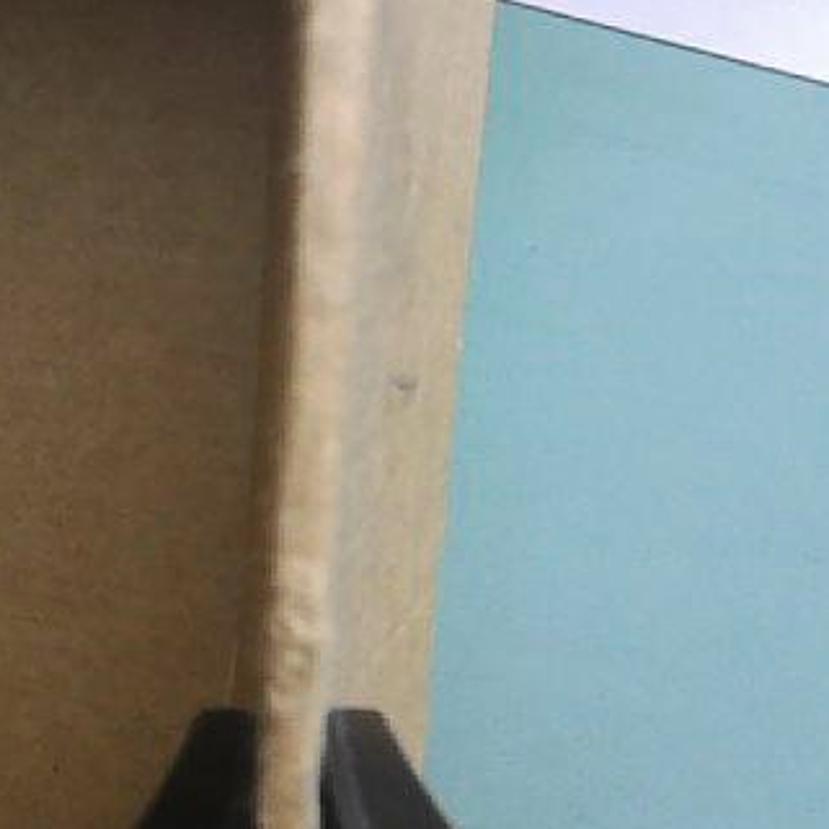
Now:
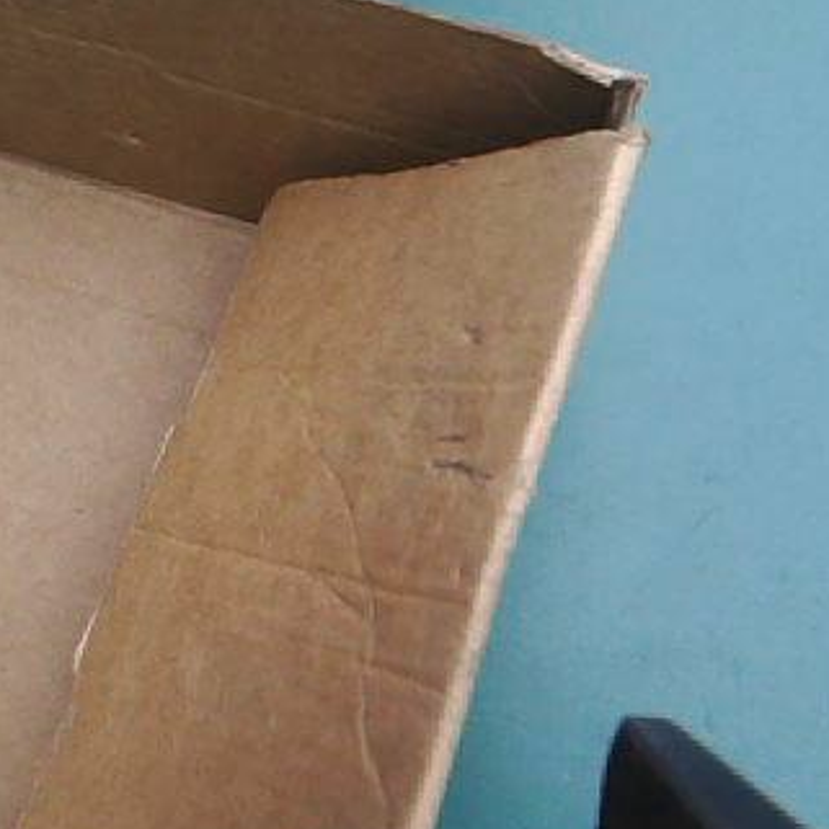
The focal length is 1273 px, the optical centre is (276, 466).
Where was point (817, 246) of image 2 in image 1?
[688, 646]
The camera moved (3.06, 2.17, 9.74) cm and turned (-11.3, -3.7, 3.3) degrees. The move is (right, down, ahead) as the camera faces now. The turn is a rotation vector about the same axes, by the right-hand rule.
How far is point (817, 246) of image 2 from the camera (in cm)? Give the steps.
Match in image 1: (688, 646)
Lens distortion: small
With the camera's turn undone = (688, 646) rotated by (11.3, 3.7, -3.3) degrees = (781, 368)
Disparity in y = 368 − 246 = 122 px
Pixels from centre = 368 − 466 = -98 px
Depth = (focal length × move down − pixels from centre × move ahead) / disparity = (1273 × 2.17 − (-98) × 9.74) / 122 = (2762.41 − (-954.52)) / 122 = 3716.93 / 122 = 30.5 cm
